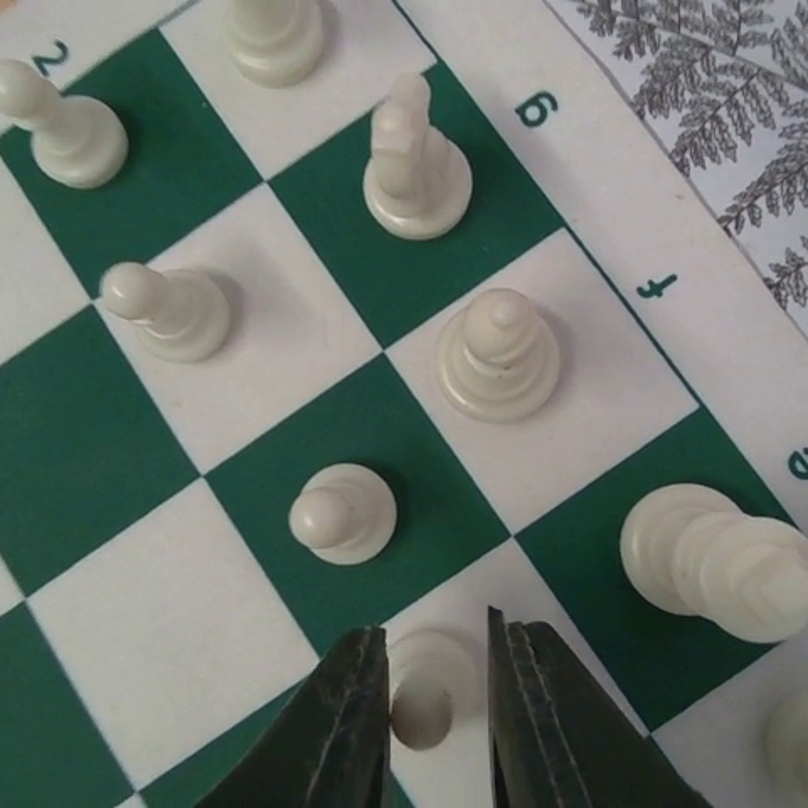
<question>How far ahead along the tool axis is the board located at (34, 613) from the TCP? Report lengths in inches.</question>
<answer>The board located at (34, 613) is 0.8 inches ahead.</answer>
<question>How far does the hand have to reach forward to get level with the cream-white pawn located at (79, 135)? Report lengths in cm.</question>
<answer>5.6 centimeters ahead.</answer>
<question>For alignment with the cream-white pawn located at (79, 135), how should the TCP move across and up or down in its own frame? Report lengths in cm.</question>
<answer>Shift 6.4 centimeters left and 6.2 centimeters up.</answer>
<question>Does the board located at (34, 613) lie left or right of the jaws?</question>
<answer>It's left for the board located at (34, 613).</answer>
